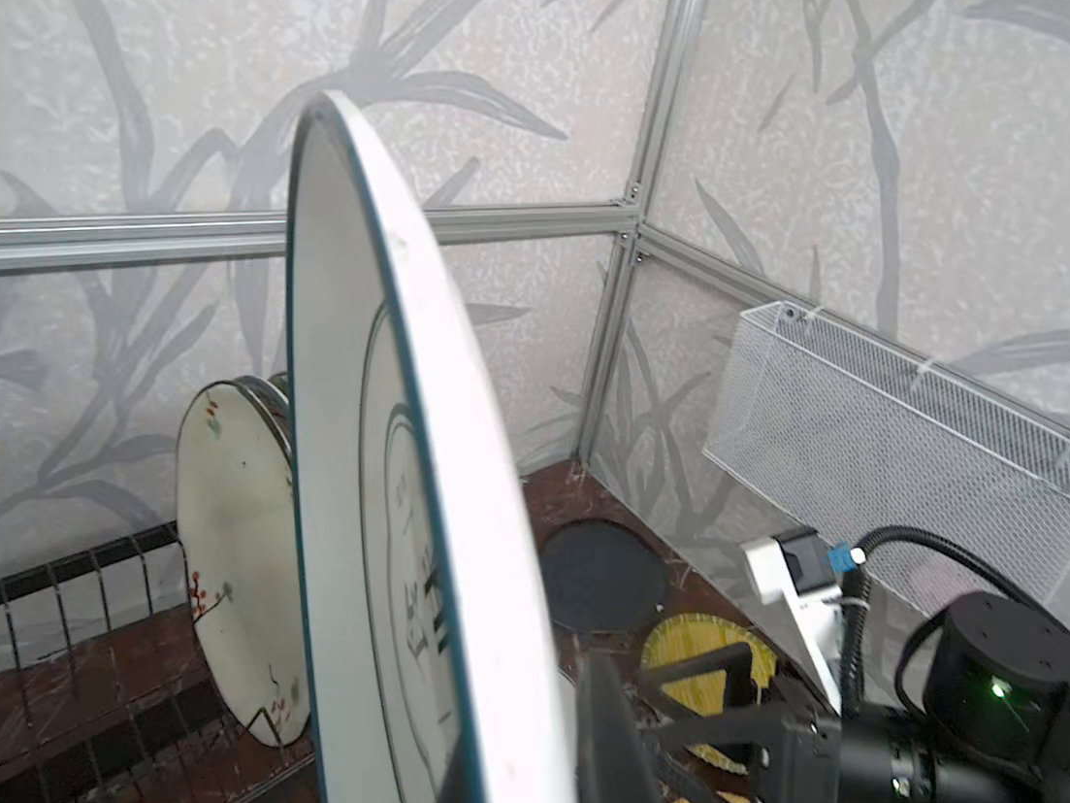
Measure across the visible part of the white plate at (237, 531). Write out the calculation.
True span ≈ 20.5 cm
Edge pixels: (225, 382), (253, 736)
Span in the image = √((253 − 225)² + (736 − 382)²) = 355 px
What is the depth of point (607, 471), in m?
1.085
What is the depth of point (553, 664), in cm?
6.3
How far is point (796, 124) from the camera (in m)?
0.772
